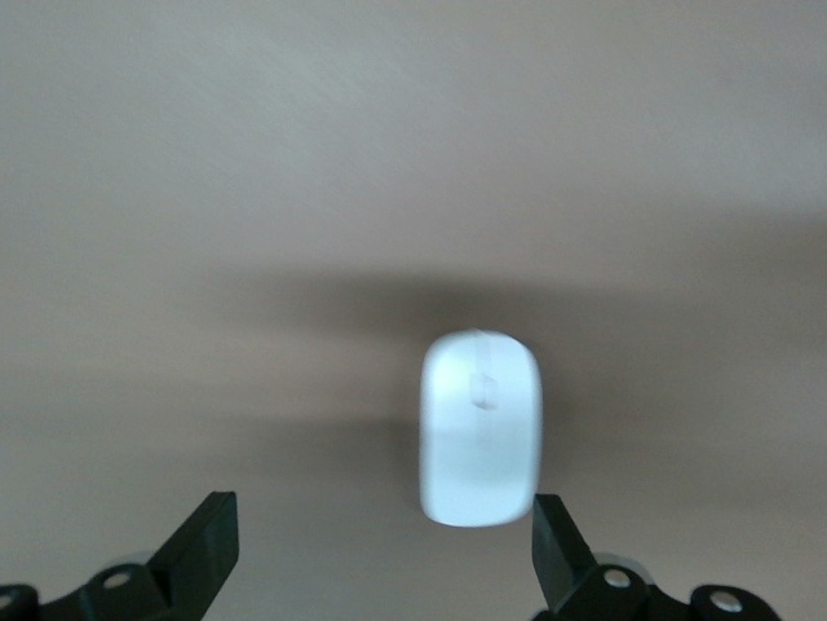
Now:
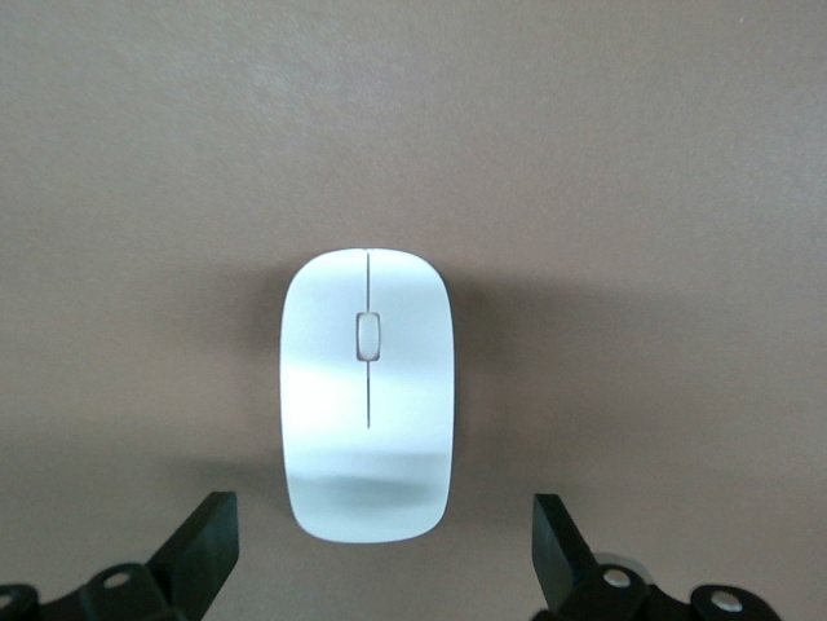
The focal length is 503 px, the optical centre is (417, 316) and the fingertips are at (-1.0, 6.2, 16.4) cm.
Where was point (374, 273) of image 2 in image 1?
[490, 353]
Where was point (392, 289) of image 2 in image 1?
[502, 365]
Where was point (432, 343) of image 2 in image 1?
[523, 395]
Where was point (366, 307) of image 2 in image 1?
[486, 374]
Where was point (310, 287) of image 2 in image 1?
[450, 363]
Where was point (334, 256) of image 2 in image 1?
[463, 341]
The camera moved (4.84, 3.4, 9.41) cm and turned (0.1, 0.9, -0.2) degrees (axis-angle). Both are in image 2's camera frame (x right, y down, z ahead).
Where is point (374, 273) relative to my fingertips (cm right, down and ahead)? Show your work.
In image 1: (490, 353)
Lens distortion: small
Without the rotation = (490, 353) rotated by (-0.1, -0.9, 0.2) degrees = (482, 354)
Disparity in x = 482 − 374 = 108 px
Pixels from centre = 482 − 417 = 65 px
Depth = (focal length × move right − pixels from centre × move ahead) ÷ disparity = (503 × 4.84 − 65 × 9.41) ÷ 108 = (2434.52 − 611.65) ÷ 108 = 1822.87 ÷ 108 = 16.9 cm
Right of the camera = (x − centre x) × depth ÷ focal length = (374 − 417) × 16.9 ÷ 503 = -1.4 cm
Down from the camera = (y − centre y) × depth ÷ focal length = (273 − 316) × 16.9 ÷ 503 = -1.4 cm
Offset = (right, down, depth) − fingertips = (-1.4, -1.4, 16.9) − (-1.0, 6.2, 16.4) = (-0.4, -7.6, 0.5) cm
Between the fingers? no
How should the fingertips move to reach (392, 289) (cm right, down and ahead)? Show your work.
In image 1: (502, 365)
Lens distortion: small
Without the rotation = (502, 365) rotated by (-0.1, -0.9, 0.2) degrees = (494, 366)
Disparity in x = 494 − 392 = 102 px
Pixels from centre = 494 − 417 = 77 px
Depth = (focal length × move right − pixels from centre × move ahead) ÷ disparity = (503 × 4.84 − 77 × 9.41) ÷ 102 = (2434.52 − 724.57) ÷ 102 = 1709.95 ÷ 102 = 16.8 cm
Right of the camera = (x − centre x) × depth ÷ focal length = (392 − 417) × 16.8 ÷ 503 = -0.8 cm
Down from the camera = (y − centre y) × depth ÷ focal length = (289 − 316) × 16.8 ÷ 503 = -0.9 cm
Offset = (right, down, depth) − fingertips = (-0.8, -0.9, 16.8) − (-1.0, 6.2, 16.4) = (0.2, -7.1, 0.4) cm
Between the fingers? no
